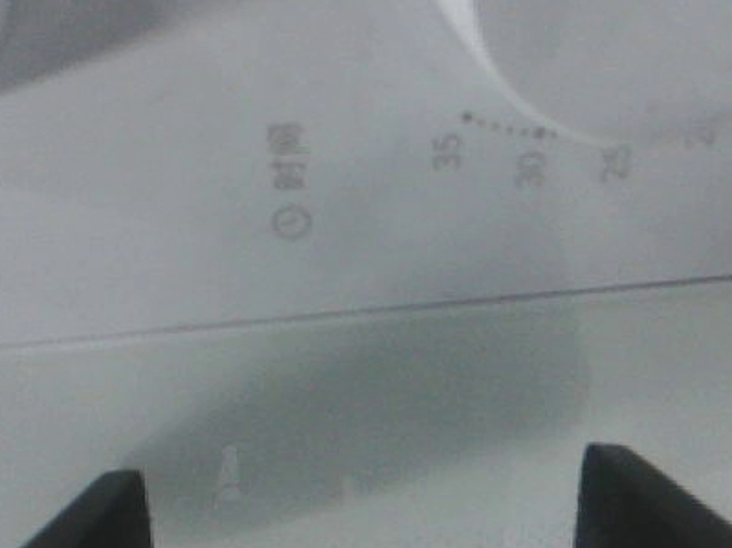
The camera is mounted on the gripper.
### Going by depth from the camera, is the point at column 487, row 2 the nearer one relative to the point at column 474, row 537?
Yes.

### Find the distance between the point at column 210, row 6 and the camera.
8.7 centimeters.

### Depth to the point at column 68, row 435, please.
11.4 centimeters.

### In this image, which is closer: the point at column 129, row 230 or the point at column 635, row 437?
The point at column 129, row 230.

